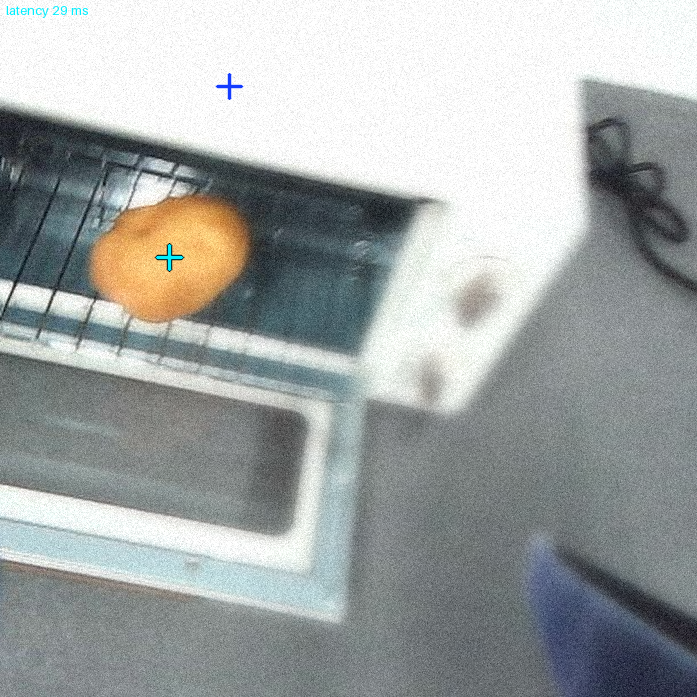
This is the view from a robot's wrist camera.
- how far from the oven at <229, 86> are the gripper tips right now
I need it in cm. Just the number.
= 29.5
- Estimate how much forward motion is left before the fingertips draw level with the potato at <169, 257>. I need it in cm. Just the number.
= 29.1
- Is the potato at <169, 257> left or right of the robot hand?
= left
